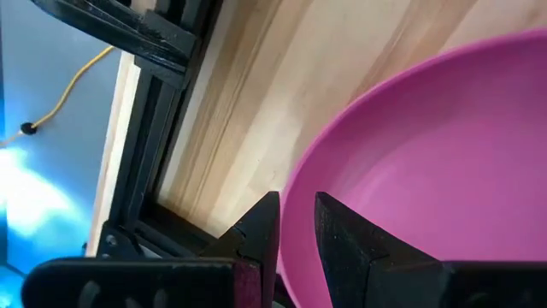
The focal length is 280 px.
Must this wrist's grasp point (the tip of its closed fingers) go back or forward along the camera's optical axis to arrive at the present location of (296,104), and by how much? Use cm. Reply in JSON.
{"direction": "forward", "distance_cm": 2.9}

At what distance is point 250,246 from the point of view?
2.47 inches

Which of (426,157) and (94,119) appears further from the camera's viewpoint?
(94,119)

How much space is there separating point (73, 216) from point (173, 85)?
1851mm

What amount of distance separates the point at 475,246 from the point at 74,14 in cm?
21.3

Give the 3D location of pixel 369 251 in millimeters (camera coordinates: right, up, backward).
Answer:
(21, -21, -62)

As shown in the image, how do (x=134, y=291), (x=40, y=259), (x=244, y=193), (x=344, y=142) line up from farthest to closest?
(x=40, y=259), (x=244, y=193), (x=344, y=142), (x=134, y=291)

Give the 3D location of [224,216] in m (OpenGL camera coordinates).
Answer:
(-0.033, -0.040, -0.181)

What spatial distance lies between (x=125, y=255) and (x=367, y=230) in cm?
18.0

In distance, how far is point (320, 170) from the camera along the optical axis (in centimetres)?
13.0

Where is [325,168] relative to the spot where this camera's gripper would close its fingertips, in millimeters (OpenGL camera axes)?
(13, 14, -20)

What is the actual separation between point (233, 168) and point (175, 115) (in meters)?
0.044

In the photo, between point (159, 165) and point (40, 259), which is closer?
point (159, 165)

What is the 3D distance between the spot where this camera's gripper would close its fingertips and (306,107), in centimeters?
5.2

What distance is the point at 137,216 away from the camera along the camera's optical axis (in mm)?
177

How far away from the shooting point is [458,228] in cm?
13.7

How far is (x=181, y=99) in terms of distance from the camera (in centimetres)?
14.9

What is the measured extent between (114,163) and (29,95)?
1568 mm

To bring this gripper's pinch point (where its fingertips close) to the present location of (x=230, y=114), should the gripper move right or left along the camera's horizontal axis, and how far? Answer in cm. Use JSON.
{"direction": "left", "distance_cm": 3.4}

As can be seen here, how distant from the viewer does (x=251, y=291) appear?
4.0 cm

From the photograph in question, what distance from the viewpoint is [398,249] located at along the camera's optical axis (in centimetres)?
6.2

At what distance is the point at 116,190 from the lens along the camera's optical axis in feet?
0.558

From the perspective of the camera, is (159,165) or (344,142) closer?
(344,142)

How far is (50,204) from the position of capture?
5.174 feet

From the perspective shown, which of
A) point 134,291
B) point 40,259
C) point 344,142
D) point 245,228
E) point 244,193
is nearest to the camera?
point 134,291

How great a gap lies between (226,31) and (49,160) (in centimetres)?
174.1

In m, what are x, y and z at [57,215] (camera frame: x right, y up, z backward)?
(-1.273, -0.344, -1.601)
